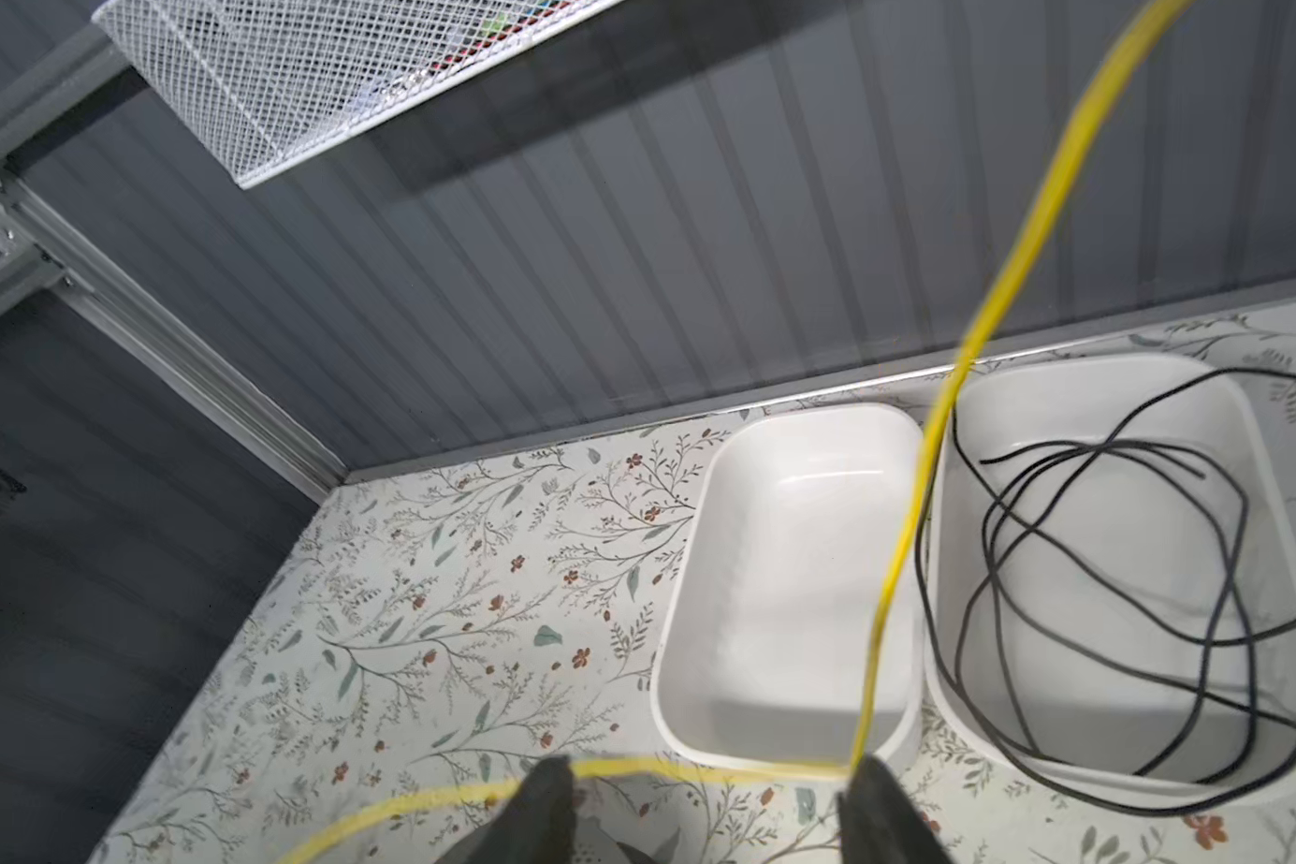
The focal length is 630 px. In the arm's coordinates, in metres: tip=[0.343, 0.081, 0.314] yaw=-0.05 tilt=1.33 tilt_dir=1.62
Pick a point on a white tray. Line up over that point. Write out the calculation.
White tray: pixel (809, 479)
Where the gripper would land: below the picture
Gap right in the picture: about -0.025 m
Gap up in the picture: about 0.321 m
Picture right, in the arm's axes = (cos(yaw), sin(yaw)) = (cos(-0.05), sin(-0.05)) = (0.999, -0.050)
Picture up, in the arm's axes = (-sin(yaw), cos(yaw)) = (0.050, 0.999)
Move = gap right * picture right + gap up * picture up = -0.025 * (0.999, -0.050) + 0.321 * (0.050, 0.999) = (-0.009, 0.322) m
Goal = tip + move = (0.343, 0.081) + (-0.009, 0.322) = (0.334, 0.403) m
Length of the move = sqrt((-0.009)^2 + 0.322^2) = 0.322 m
Lined up before the move (within 0.02 m)? 0.322 >= 0.02, so no
